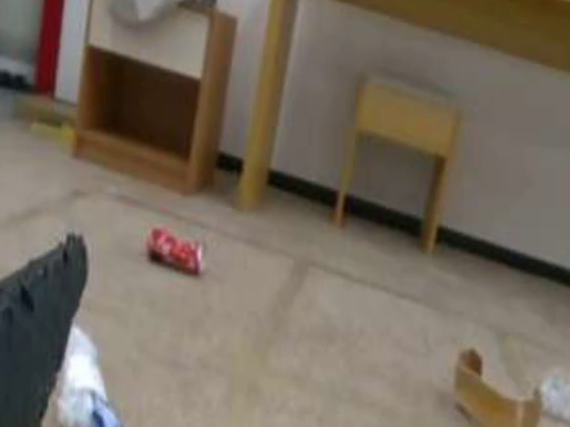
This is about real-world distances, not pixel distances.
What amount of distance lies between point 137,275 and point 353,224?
1031 millimetres

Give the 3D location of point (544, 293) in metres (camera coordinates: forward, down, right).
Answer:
(2.073, 0.203, 0.870)

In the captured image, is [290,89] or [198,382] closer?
[198,382]

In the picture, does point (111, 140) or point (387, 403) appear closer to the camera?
point (387, 403)

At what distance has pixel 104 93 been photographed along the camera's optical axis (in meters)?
2.099

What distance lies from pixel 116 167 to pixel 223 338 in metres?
0.979

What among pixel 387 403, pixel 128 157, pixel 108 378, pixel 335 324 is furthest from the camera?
pixel 128 157

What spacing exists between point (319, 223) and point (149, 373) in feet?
3.861

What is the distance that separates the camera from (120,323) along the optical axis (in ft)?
3.624

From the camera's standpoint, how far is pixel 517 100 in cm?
226.6

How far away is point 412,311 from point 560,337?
0.460 m

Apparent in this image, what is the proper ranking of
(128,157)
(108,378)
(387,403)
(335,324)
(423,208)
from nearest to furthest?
(108,378), (387,403), (335,324), (128,157), (423,208)

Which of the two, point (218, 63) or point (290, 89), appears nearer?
point (218, 63)

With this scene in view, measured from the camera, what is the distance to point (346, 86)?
2.361 m

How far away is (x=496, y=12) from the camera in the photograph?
213.9 cm

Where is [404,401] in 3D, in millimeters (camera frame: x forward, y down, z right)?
(1116, 256, 216)

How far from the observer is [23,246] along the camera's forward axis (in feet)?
4.226

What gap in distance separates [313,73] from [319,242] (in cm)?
67.4

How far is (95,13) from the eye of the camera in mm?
1931

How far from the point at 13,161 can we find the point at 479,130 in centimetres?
157.1

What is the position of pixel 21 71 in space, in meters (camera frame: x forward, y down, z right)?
(2.750, -0.458, -1.141)

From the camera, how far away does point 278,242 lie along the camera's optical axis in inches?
69.81

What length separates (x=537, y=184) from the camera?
7.491 ft
